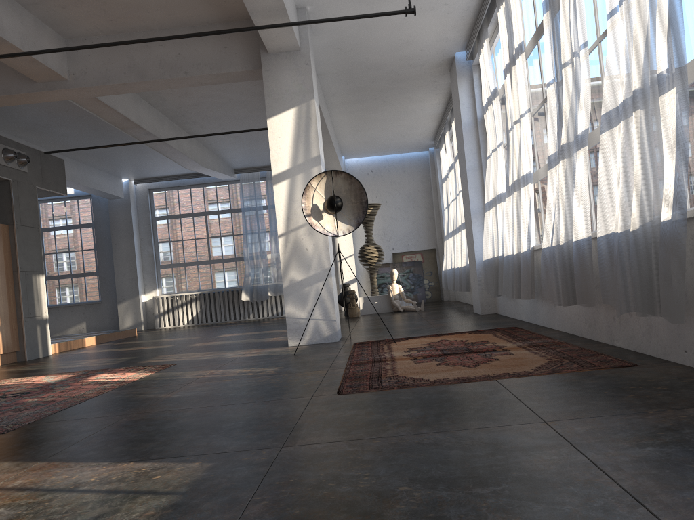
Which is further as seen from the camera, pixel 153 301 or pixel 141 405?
pixel 153 301

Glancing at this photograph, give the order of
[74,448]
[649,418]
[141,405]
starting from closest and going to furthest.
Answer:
[649,418] < [74,448] < [141,405]

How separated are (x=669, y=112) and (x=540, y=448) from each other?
203 cm

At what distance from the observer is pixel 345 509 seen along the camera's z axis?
1738 mm

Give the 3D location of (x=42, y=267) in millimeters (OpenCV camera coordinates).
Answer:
(-5273, -96, 9583)

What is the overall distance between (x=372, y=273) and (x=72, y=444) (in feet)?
32.7

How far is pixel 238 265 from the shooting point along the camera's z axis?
1598 cm

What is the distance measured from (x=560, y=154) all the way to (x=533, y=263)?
1.80 meters

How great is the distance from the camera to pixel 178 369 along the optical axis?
579 cm

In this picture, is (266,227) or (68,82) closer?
(68,82)

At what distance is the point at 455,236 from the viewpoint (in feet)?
40.1

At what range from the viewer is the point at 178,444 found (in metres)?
2.73

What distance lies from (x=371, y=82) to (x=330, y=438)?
835 cm

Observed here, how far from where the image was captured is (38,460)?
8.82 ft

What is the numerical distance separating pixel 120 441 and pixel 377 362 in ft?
7.50

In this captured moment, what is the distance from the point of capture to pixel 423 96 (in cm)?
1103

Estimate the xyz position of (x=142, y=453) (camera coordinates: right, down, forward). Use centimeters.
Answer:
(-101, 79, 264)

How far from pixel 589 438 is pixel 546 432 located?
0.18 m

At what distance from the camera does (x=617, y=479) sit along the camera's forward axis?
1.76m

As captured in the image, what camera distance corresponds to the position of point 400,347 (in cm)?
570

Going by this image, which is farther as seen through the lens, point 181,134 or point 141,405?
point 181,134

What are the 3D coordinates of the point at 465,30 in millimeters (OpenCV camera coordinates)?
(1276, -3331, 8220)

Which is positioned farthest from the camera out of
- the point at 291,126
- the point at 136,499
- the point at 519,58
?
the point at 291,126
